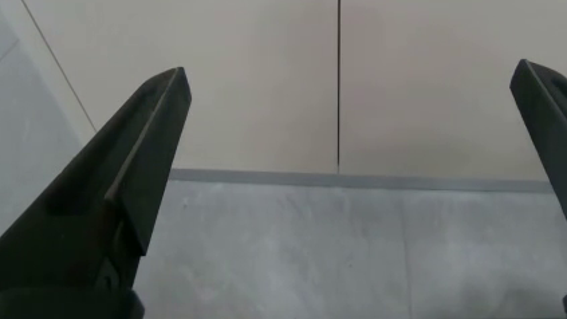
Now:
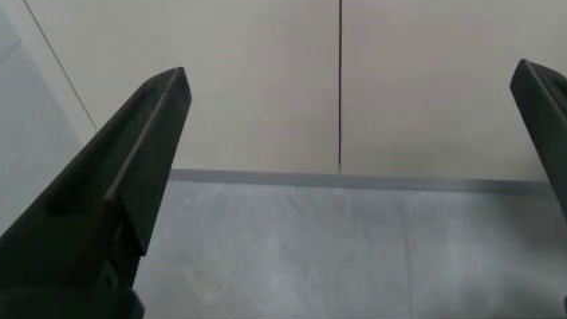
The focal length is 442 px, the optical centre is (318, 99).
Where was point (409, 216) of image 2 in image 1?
[408, 216]
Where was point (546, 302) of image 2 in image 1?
[545, 301]
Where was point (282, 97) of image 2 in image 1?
[281, 97]
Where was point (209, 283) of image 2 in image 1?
[209, 283]
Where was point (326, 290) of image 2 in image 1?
[325, 290]
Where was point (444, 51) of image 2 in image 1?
[443, 51]
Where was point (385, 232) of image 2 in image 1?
[384, 232]
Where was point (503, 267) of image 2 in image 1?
[502, 267]
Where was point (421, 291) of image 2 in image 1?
[420, 291]
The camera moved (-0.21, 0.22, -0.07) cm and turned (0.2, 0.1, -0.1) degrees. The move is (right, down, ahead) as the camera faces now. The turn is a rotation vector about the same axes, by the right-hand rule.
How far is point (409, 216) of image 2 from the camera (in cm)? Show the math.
Same point in image 1: (408, 216)
Lens distortion: small
Corrected for the turn = (408, 216) rotated by (-0.2, -0.1, 0.1) degrees = (407, 218)
Shift in x = 407 − 409 = -2 px, too small to triangulate
Depth by eye ≈ 78.4 cm
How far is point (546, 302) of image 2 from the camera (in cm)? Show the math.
Same point in image 1: (545, 301)
Lens distortion: small
Corrected for the turn = (545, 301) rotated by (-0.2, -0.1, 0.1) degrees = (544, 303)
Shift in x = 544 − 546 = -2 px, too small to triangulate
Depth by eye ≈ 67.8 cm
